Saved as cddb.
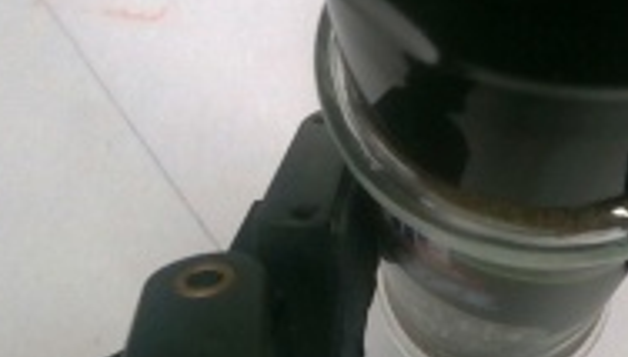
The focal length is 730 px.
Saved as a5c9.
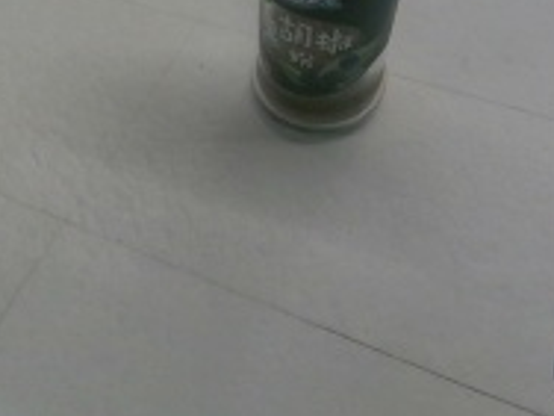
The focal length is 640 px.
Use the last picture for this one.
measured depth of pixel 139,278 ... 18.1 cm
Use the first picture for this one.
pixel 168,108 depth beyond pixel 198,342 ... 14.9 cm
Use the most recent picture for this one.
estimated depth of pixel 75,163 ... 20.0 cm
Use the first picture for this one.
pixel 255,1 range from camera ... 22.3 cm
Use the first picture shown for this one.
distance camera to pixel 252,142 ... 20.0 cm
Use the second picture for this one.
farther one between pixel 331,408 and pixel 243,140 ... pixel 243,140
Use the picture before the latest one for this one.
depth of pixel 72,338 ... 18.6 cm
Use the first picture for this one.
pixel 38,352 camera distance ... 18.6 cm
